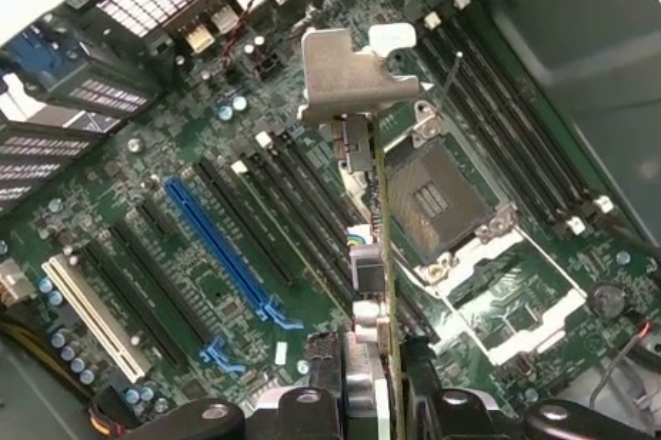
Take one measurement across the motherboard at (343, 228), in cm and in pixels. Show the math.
Physical size ~ 30.6 cm
Opposite edges: (121, 394), (535, 86)
Size in pixels = sqrt((535 - 121)**2 + (394 - 86)**2) = 516 px
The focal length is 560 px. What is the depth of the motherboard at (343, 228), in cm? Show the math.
Depth = focal length * physical size / size in pixels = 560 * 30.6 / 516 = 33.2 cm
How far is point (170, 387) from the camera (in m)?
0.334
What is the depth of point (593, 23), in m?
0.245
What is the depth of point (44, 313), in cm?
33.1
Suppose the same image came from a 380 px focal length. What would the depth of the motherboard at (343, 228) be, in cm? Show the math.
Depth = focal length * physical size / size in pixels = 380 * 30.6 / 516 = 22.5 cm
